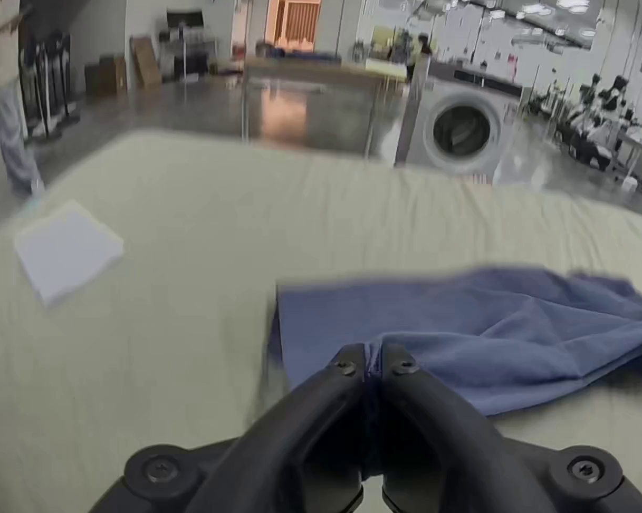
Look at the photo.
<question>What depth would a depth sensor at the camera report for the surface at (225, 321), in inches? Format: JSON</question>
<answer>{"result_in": 13.0}</answer>
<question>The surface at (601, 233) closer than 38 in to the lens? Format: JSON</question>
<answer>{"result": true}</answer>
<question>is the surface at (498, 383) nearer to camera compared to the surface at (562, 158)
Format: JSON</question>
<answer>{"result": true}</answer>
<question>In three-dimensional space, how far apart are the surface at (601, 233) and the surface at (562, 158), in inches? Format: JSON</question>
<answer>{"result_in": 158.2}</answer>
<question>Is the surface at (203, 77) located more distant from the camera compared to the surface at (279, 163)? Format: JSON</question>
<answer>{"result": true}</answer>
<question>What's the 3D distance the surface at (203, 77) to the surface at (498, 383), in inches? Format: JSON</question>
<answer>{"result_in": 237.6}</answer>
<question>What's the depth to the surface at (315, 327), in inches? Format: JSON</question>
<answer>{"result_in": 13.0}</answer>
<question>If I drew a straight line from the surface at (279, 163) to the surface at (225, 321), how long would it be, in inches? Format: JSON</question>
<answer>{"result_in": 17.2}</answer>
